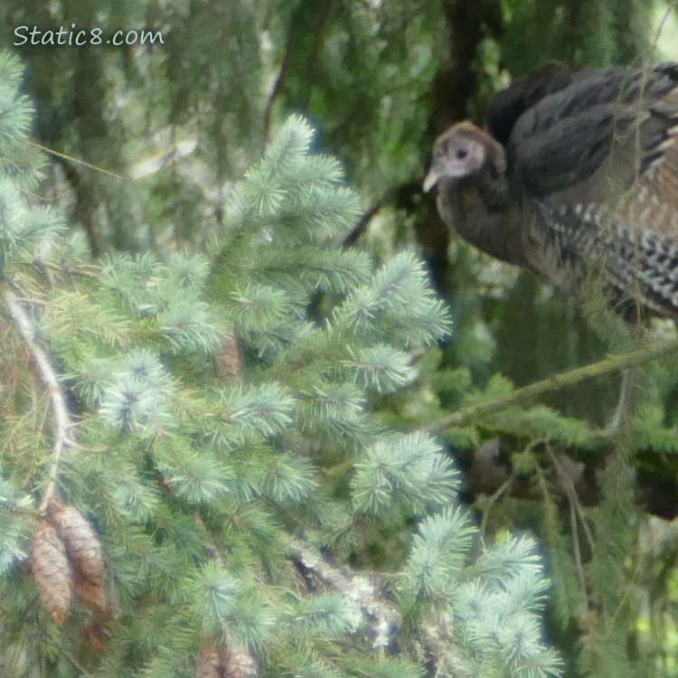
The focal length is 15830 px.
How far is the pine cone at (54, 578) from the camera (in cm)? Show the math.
Edges: (37, 523), (65, 620)
Physical span ~ 7.1 cm
Apparent span = sqrt((65 - 37)**2 + (620 - 523)**2) = 101 px
Depth = focal length * physical span / apparent span = 15830 * 7.1 / 101 = 1112.8 cm
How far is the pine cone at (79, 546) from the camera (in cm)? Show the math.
Edges: (55, 499), (100, 580)
Physical span ~ 6.6 cm
Apparent span = sqrt((100 - 55)**2 + (580 - 499)**2) = 93 px
Depth = focal length * physical span / apparent span = 15830 * 6.6 / 93 = 1123.4 cm
